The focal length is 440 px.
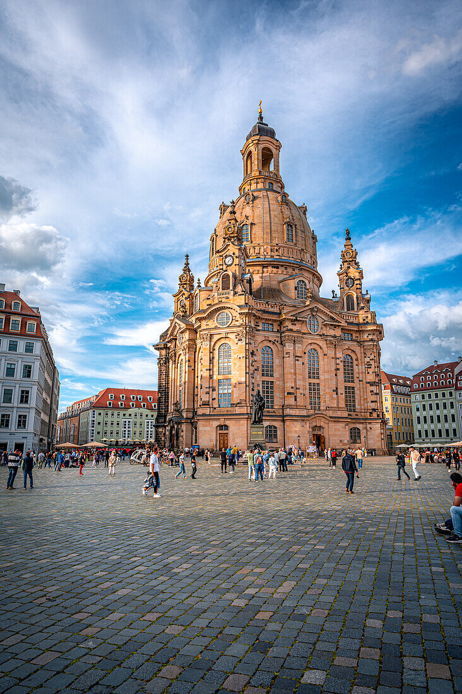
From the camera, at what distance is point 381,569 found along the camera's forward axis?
743 centimetres

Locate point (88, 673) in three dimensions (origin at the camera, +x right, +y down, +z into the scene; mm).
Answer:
(-1371, 3133, 4266)

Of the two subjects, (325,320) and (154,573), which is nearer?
(154,573)

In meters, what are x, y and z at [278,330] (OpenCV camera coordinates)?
(6.62, -2.27, 62.59)

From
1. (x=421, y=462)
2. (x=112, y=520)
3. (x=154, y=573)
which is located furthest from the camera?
(x=421, y=462)

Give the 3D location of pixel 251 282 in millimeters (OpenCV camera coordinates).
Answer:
(2926, -9137, 63438)

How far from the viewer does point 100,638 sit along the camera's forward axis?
4.98m

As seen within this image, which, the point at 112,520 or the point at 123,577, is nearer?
the point at 123,577

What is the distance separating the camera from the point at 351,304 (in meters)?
72.9

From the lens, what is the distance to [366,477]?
27.9 metres

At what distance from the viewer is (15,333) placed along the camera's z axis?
55250 millimetres

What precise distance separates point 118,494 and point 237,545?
11.2 metres

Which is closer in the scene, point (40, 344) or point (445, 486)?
point (445, 486)

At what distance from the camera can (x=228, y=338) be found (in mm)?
58562

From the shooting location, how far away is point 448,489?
2025 centimetres

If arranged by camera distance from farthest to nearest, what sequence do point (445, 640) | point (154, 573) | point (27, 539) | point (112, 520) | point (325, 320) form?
point (325, 320) > point (112, 520) > point (27, 539) > point (154, 573) > point (445, 640)

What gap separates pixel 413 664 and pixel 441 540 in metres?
6.00

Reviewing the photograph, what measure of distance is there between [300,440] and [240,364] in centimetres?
1269

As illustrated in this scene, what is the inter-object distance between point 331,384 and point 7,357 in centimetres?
4313

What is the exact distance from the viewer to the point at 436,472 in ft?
111

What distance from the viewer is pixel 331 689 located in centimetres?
397

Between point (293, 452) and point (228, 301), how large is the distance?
70.0 feet

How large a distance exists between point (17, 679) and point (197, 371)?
5937 centimetres
